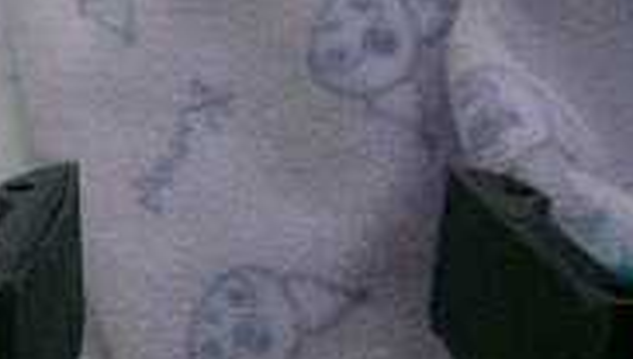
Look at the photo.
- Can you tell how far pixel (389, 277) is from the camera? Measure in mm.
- around 118 mm
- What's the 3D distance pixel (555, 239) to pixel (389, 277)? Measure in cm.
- around 3.5 cm
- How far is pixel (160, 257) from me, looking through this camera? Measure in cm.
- around 12.2 cm
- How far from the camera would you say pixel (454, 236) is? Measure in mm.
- around 104 mm
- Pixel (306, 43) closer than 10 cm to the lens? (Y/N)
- N
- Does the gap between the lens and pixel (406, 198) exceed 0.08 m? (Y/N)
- Y
